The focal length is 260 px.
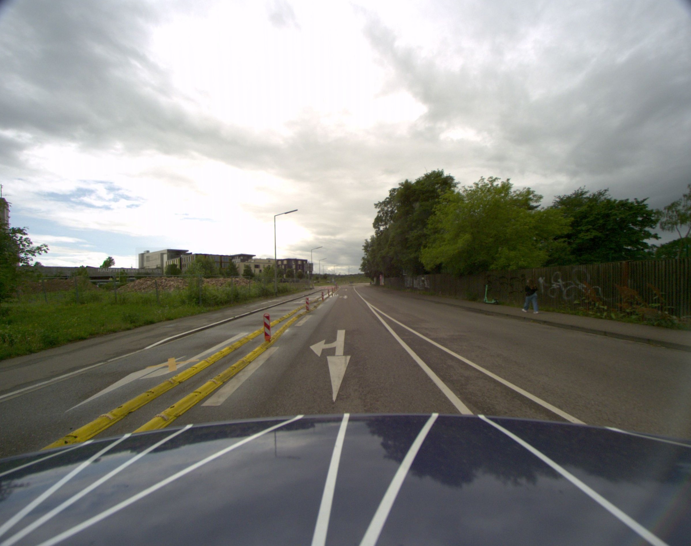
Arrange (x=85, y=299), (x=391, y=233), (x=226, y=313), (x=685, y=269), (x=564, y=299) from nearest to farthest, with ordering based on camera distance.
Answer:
(x=685, y=269) → (x=564, y=299) → (x=226, y=313) → (x=85, y=299) → (x=391, y=233)

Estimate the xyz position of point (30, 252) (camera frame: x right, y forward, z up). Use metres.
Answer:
(-13.30, 11.22, 0.86)

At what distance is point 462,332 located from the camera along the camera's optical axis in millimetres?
8242

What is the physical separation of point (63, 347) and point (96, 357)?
154cm

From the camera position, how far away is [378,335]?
25.6 ft

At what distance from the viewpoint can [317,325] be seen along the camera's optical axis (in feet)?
33.1

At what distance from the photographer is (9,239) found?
1075 centimetres

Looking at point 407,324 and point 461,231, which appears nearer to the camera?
point 407,324

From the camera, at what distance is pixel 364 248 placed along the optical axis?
219ft

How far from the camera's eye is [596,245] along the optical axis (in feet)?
156

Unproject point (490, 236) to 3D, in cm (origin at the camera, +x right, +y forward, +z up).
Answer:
(929, 1675, 228)

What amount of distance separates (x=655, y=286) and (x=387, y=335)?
8688 millimetres

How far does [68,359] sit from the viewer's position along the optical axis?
6060mm

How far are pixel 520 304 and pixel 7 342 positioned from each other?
62.3ft

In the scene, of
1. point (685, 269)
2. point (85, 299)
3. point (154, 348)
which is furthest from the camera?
point (85, 299)

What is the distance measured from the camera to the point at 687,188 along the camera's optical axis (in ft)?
155

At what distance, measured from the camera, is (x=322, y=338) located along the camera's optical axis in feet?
25.0

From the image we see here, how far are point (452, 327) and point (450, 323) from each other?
1.15 m

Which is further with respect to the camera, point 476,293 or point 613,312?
point 476,293

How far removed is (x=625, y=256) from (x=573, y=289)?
53199mm

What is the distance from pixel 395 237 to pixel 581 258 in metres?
46.0

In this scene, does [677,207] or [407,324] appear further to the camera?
[677,207]

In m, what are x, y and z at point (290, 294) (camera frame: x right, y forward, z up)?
(-6.74, 31.95, -2.59)
